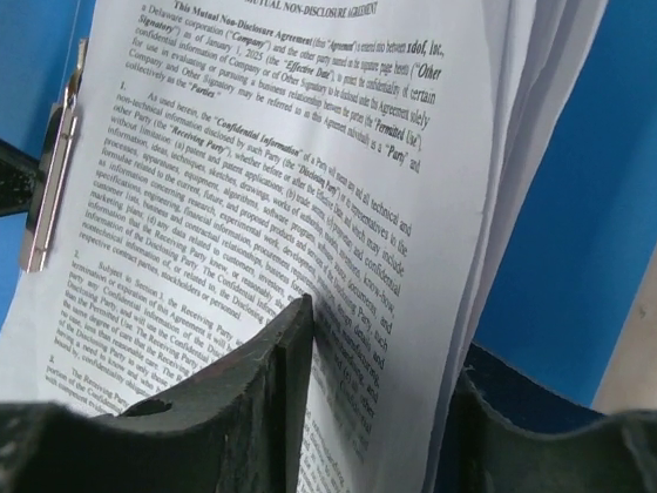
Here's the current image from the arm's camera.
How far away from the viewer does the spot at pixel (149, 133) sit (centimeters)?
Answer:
around 19.8 centimeters
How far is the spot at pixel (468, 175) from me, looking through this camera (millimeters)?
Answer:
around 111 millimeters
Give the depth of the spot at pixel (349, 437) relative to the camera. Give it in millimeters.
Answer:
around 138 millimeters
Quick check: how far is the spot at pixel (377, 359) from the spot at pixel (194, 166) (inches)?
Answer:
around 4.1 inches
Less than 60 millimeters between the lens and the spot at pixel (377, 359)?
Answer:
no
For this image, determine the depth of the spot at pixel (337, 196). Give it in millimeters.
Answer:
around 152 millimeters
